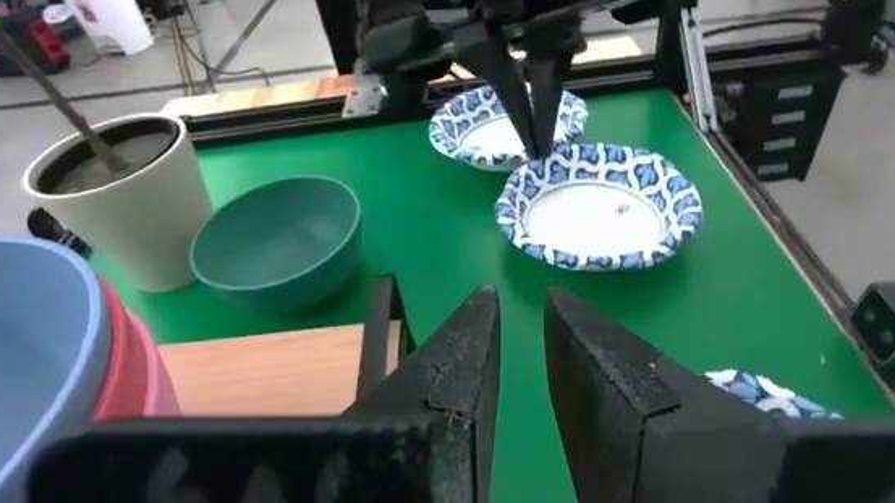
1. Is the teal bowl at pixel (277,246) too wide to go between the gripper's fingers at their full opening of 21 cm? (Y/N)
N
2. Tell me whether the pink bowl at pixel (162,403) needs to go down or up in the image to reach the blue bowl at pixel (28,308).
up
3. relative to the red bowl at pixel (122,398), is the blue bowl at pixel (28,308) down or up in the photo
up
